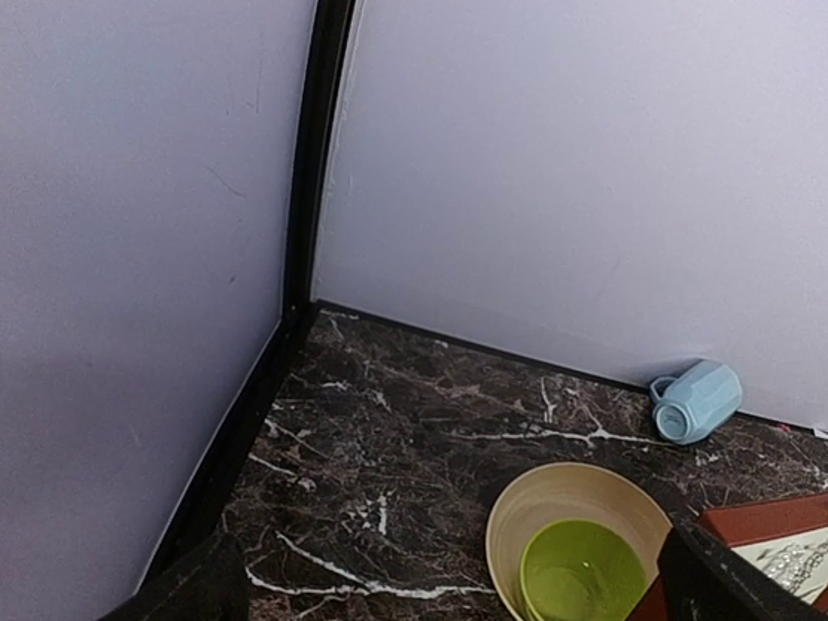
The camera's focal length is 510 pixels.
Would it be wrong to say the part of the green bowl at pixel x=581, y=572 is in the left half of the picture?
yes
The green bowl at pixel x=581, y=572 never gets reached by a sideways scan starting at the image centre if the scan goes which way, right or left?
left
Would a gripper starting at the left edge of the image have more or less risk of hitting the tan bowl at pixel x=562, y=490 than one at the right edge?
less
